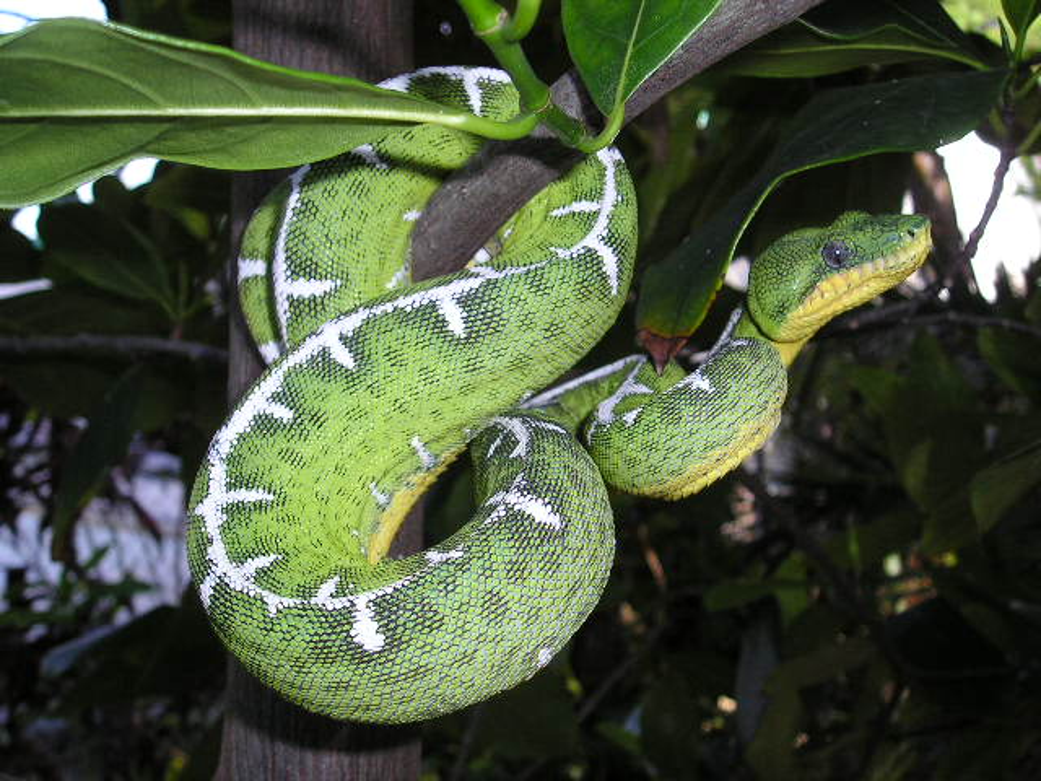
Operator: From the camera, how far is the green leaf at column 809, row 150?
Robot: 40.2 cm.
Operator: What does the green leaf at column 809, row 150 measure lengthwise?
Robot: 13.0 cm.
